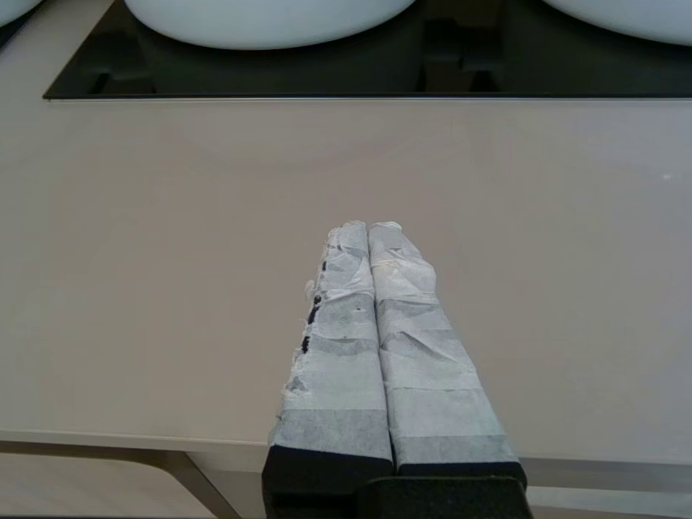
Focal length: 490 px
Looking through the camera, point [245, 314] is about 264 millimetres away.
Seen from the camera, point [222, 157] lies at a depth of 351 millimetres.
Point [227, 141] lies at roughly 363 millimetres from the camera.
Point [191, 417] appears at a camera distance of 227 millimetres.
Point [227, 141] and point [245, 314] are 159 millimetres apart.
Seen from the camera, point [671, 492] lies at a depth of 216 millimetres.
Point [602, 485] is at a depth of 218 millimetres.
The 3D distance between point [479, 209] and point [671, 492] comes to 176 millimetres.
